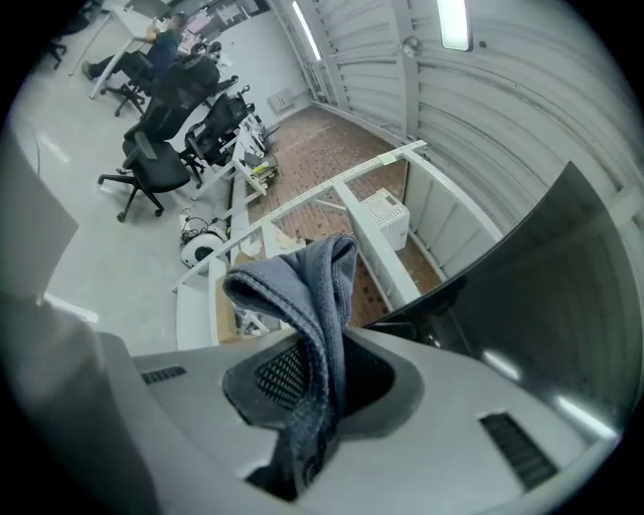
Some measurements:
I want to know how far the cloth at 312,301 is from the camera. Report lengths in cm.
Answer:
That's 9.0 cm.
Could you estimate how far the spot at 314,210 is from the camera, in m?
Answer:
About 1.580 m from the camera.
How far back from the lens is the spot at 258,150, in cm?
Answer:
226.1 cm, roughly.
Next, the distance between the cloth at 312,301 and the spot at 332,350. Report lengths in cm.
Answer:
It comes to 3.3 cm.
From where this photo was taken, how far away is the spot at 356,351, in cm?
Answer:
Looks like 8.2 cm.
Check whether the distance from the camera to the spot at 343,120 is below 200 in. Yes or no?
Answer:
Yes
